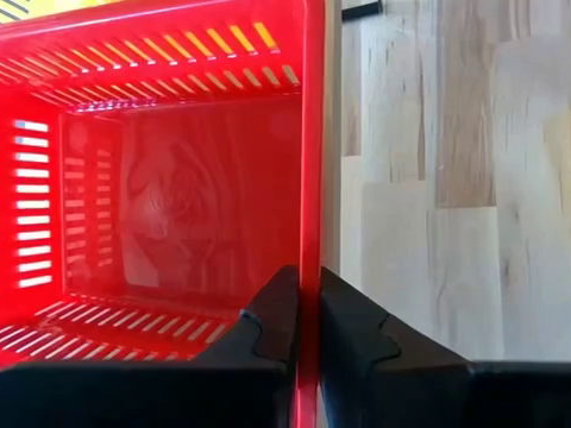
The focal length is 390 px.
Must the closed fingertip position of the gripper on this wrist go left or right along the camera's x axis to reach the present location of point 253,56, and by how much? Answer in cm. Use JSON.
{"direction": "left", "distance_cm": 1.9}

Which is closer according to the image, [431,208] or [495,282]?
[495,282]

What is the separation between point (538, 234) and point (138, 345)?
246mm

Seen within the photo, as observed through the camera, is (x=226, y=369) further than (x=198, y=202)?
No

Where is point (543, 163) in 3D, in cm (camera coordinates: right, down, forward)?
(16.9, -3.3, 25.6)

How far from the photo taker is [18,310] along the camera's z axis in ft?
0.615

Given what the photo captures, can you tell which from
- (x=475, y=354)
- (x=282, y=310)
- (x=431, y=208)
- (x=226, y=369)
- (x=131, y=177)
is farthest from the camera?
(x=431, y=208)

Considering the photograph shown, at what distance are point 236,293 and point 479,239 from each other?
0.177 m

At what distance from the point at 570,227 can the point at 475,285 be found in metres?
0.067

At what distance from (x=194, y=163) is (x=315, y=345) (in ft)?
0.405

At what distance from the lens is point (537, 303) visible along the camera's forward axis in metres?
0.244

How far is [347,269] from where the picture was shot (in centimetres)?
29.3

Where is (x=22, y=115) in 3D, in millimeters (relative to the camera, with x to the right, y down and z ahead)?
(-134, -50, 192)

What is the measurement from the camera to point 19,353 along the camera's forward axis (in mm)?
155

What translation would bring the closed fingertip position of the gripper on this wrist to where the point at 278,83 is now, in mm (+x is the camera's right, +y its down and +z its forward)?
(-10, -76, 56)

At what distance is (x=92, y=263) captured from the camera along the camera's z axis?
20.4 centimetres

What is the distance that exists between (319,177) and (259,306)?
34 mm

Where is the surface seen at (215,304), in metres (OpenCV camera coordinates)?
(-0.033, 0.043, 0.182)

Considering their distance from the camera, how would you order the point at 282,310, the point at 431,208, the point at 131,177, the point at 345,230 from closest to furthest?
the point at 282,310
the point at 131,177
the point at 431,208
the point at 345,230

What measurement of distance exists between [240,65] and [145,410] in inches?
5.57

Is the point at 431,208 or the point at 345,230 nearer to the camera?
the point at 431,208

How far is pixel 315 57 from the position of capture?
0.094m

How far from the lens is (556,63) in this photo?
262 mm

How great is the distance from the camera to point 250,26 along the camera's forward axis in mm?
129

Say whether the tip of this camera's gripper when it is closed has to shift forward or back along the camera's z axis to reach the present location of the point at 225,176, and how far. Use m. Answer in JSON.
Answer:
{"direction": "forward", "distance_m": 0.073}

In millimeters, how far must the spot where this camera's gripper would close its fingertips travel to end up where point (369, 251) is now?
188

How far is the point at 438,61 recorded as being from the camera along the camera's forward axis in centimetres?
29.3
